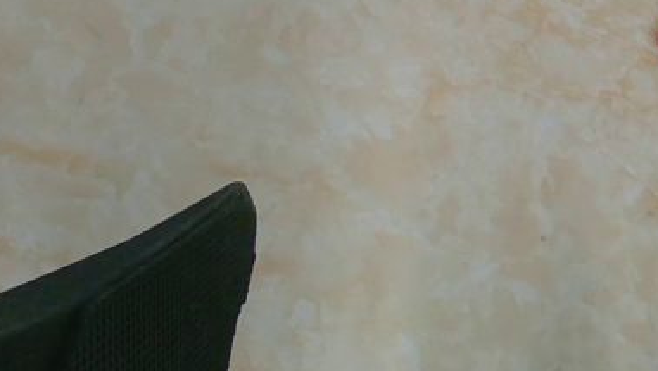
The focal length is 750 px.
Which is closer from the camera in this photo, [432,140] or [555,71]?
[432,140]

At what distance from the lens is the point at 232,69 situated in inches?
18.84

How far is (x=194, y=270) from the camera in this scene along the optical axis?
120 millimetres

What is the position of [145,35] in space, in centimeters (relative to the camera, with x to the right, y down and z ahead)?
(-10.7, -9.1, 47.0)

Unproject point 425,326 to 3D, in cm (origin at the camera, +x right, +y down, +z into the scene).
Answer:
(6.0, 8.5, 45.8)

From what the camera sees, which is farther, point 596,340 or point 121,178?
point 596,340

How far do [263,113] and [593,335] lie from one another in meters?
0.26

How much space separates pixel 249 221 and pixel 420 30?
0.41 m

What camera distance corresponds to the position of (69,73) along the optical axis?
1.476 ft

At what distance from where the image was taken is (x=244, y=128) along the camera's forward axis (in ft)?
1.53

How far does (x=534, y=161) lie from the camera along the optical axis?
52.0 cm

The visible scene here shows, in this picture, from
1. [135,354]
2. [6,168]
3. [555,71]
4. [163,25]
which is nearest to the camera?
[135,354]

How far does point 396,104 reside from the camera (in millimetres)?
504

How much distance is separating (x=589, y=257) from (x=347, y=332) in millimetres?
182

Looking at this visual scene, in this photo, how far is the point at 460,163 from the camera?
1.649 feet

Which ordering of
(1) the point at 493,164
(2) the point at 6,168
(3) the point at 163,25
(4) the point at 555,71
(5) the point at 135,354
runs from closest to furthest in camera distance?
(5) the point at 135,354
(2) the point at 6,168
(3) the point at 163,25
(1) the point at 493,164
(4) the point at 555,71

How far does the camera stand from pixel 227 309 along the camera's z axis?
0.455 feet

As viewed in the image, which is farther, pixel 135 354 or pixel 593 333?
pixel 593 333

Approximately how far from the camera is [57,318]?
8.8 centimetres

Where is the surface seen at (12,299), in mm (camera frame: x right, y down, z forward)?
(-36, 13, 98)

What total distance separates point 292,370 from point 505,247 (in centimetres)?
15.8

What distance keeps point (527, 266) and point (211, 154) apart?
0.21 meters

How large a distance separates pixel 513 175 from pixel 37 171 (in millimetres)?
290
